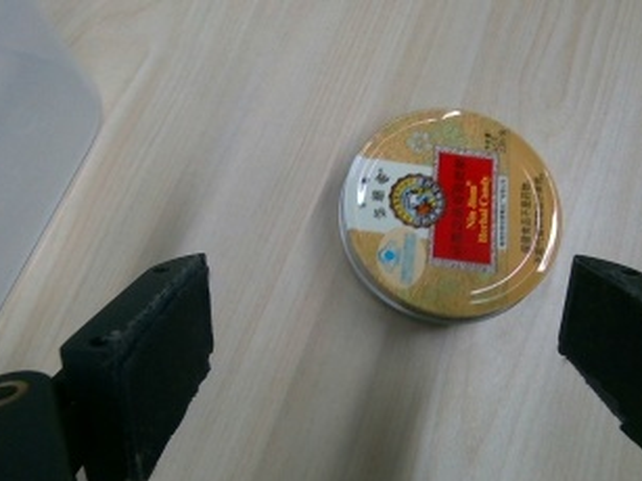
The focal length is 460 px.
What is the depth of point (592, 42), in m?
0.19
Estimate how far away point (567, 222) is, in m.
0.17
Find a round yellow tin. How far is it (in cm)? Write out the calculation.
Position in the image: (450, 214)
Edges: (341, 215), (559, 215)
Apparent size = 559 - 341 = 218 px
Physical size: about 7.0 cm
Distance = focal length * physical size / apparent size = 460 * 7.0 / 218 = 14.8 cm
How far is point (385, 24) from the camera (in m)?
0.19
